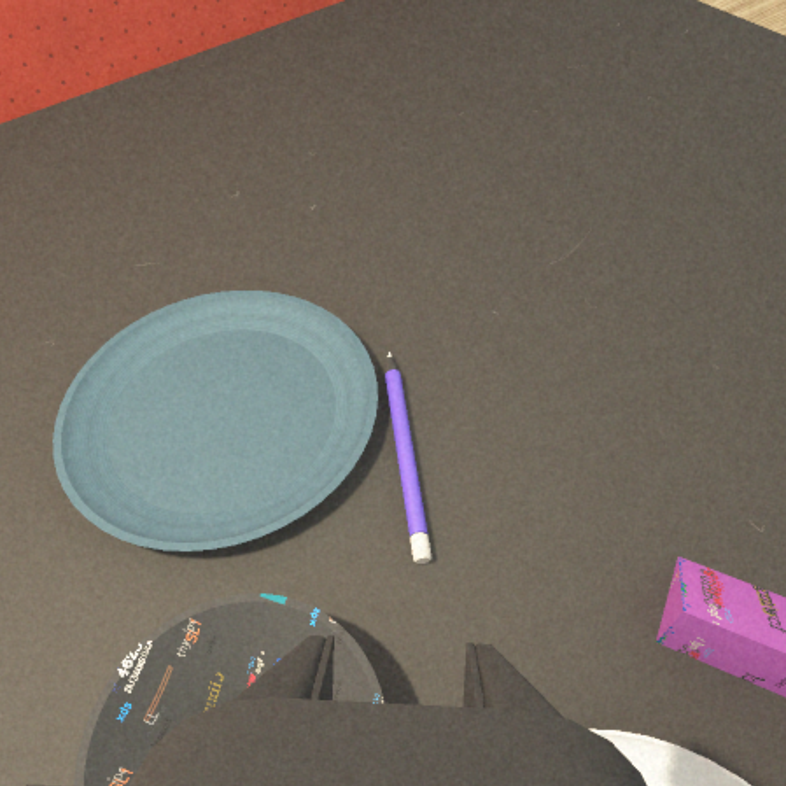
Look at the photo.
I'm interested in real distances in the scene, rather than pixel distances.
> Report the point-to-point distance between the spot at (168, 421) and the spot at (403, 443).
12.9 cm.
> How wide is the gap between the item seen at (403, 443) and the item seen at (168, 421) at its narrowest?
0.8 cm.
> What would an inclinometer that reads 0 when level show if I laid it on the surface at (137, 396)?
0 degrees.
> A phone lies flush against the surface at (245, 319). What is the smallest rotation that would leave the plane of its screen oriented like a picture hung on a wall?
68 degrees.
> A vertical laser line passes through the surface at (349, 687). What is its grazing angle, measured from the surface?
50 degrees.
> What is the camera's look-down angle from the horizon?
52 degrees.
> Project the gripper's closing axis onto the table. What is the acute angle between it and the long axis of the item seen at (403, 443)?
80 degrees.
